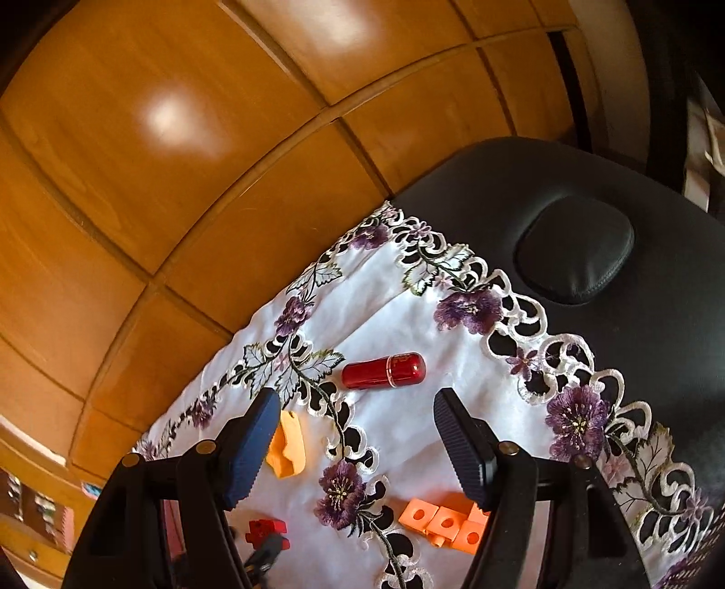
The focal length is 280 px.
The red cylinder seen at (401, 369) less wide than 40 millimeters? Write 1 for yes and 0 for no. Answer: 1
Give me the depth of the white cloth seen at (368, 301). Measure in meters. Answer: 0.30 meters
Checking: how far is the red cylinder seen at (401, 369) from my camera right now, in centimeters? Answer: 21 centimeters
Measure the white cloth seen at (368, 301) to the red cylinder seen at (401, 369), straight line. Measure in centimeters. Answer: 11 centimeters
